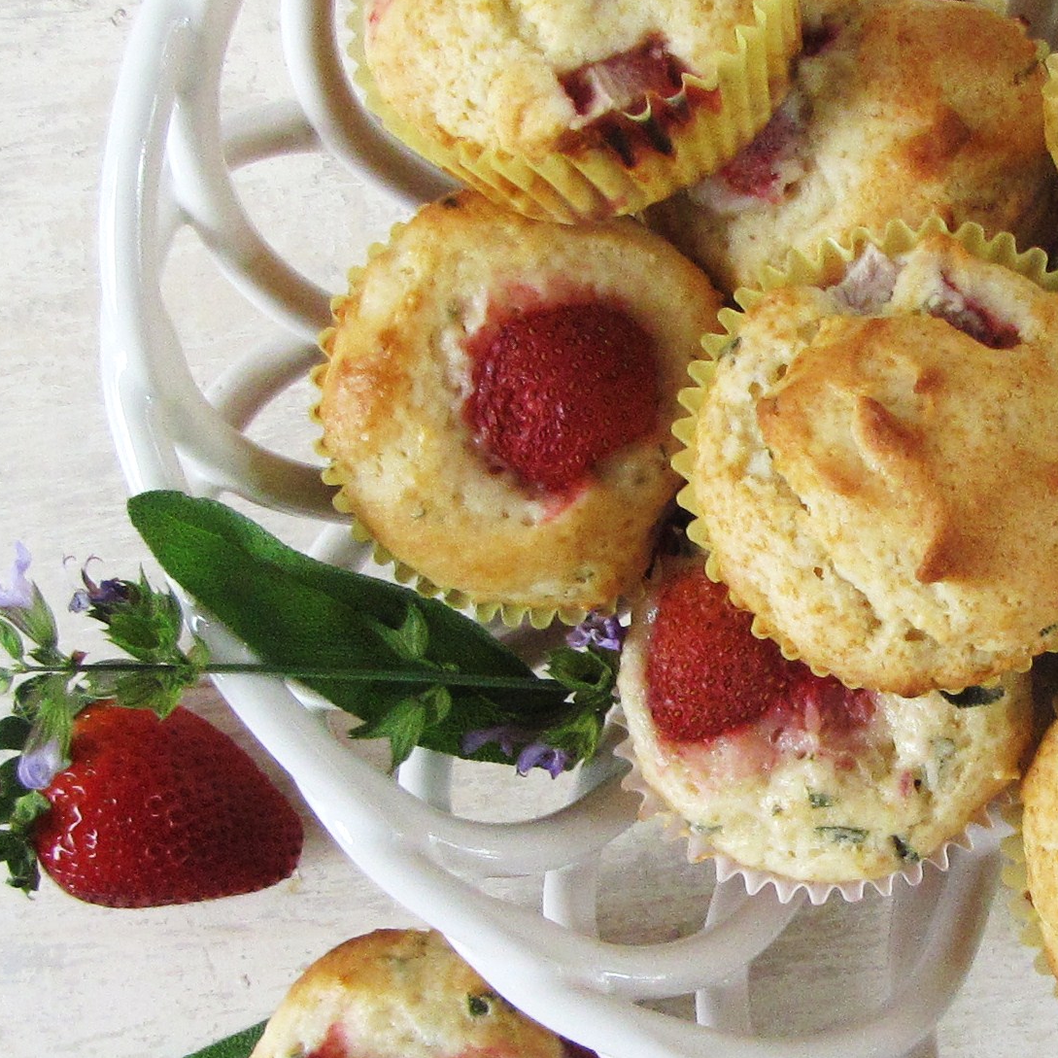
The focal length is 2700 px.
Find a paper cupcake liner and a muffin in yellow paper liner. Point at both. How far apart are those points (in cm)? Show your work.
Paper cupcake liner: pixel (830, 273), depth ~ 42.4 cm
Muffin in yellow paper liner: pixel (911, 458), depth ~ 39.4 cm
Gap in the image plane ~ 3.2 cm
Depth gap = 42.4 - 39.4 = 3.0 cm
Distance = sqrt(gap in the image plane**2 + depth gap**2) = sqrt(3.2**2 + 3.0**2) = 4.4 cm
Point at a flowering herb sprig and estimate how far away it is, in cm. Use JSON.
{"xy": [288, 638], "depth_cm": 42.8}
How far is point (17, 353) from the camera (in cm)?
53.9
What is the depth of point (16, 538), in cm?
53.9
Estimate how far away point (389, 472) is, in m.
0.43
